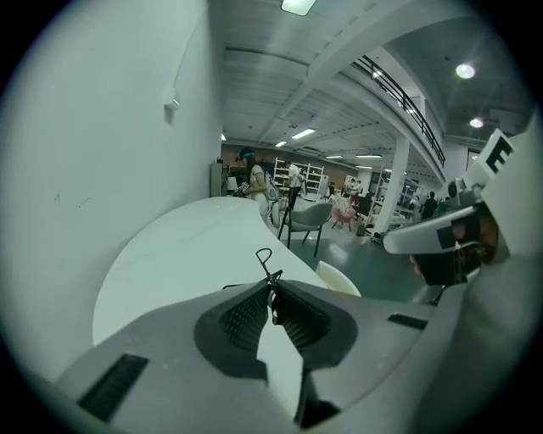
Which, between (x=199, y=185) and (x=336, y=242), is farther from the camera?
(x=336, y=242)

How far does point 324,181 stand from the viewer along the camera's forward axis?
4698 millimetres

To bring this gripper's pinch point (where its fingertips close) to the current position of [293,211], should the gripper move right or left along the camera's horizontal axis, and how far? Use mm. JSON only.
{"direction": "right", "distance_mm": 246}

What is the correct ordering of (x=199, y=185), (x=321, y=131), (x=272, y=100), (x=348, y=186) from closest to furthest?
1. (x=199, y=185)
2. (x=272, y=100)
3. (x=321, y=131)
4. (x=348, y=186)

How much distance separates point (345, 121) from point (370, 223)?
3.082m

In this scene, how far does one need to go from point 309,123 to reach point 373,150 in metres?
2.924

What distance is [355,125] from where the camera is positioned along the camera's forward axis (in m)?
2.568

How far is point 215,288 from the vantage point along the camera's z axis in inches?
10.20

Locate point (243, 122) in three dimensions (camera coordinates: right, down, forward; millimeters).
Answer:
(-827, -3147, 3569)

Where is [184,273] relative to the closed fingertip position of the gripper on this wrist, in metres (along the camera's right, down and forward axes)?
(-0.222, 0.084, 0.167)

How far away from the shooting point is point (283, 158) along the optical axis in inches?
186.22

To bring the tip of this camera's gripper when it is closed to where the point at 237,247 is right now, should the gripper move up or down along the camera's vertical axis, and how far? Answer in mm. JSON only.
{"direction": "down", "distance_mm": 44}

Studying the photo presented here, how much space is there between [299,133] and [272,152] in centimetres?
163.1

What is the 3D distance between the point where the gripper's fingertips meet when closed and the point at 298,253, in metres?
1.705

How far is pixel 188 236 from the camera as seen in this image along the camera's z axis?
1.396 ft

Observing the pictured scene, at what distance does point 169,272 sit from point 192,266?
62 mm

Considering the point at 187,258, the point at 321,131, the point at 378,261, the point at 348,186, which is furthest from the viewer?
the point at 348,186

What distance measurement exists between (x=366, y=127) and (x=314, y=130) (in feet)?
4.547

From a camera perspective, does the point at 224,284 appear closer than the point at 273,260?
Yes

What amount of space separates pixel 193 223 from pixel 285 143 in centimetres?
500.7

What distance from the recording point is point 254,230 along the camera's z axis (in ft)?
1.799

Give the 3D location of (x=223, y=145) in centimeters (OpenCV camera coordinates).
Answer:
(-187.7, -302.9, 469.7)

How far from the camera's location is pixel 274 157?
15.589ft

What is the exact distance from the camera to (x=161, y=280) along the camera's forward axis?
0.776 feet

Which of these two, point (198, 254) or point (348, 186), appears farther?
point (348, 186)

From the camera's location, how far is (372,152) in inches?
152.06

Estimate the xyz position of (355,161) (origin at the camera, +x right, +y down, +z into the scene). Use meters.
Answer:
(3.486, -2.330, 4.371)
